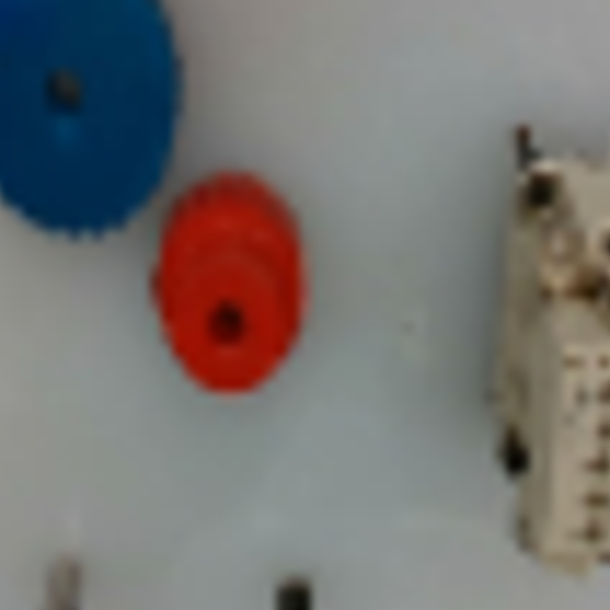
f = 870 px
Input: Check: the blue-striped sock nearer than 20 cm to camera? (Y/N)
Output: Blue-striped sock not found.
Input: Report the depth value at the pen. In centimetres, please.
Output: No pen visible.
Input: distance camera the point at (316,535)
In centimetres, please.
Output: 36.8 cm.
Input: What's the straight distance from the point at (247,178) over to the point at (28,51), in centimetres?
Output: 8.7 cm.
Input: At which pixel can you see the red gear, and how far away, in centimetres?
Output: (224,281), 28.9 cm
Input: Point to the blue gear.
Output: (51,74)
